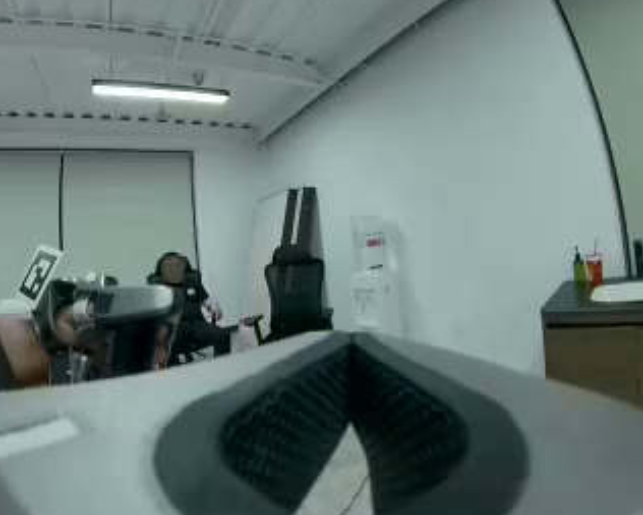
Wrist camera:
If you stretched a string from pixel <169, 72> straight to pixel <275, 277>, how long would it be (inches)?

around 81.8 inches

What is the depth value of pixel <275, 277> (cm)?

around 253.5 centimeters

